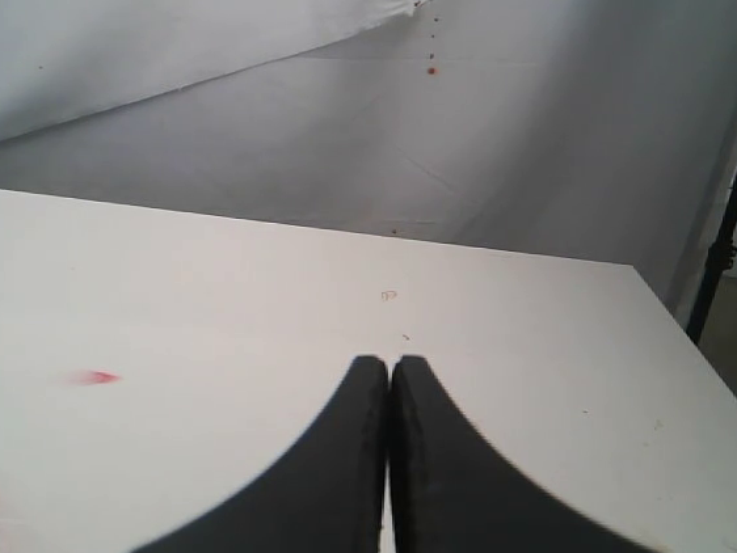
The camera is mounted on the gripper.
- What's the depth to the spot at pixel (697, 153)? Use a full sentence.
- From where the picture was taken, the spot at pixel (697, 153) is about 97.0 centimetres away.
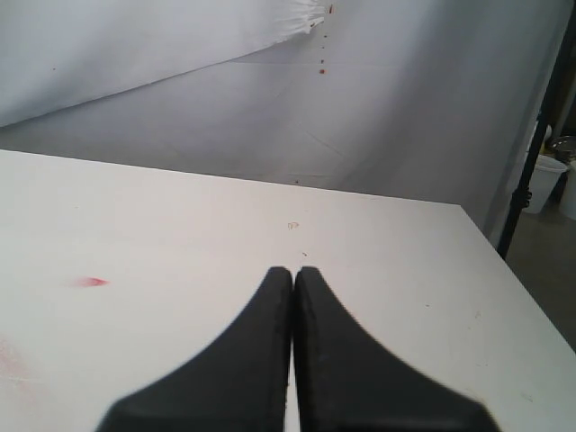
- What's the depth to the spot at pixel (282, 109)? Use a full sentence.
- From where the picture was taken, the spot at pixel (282, 109) is about 95.2 centimetres away.
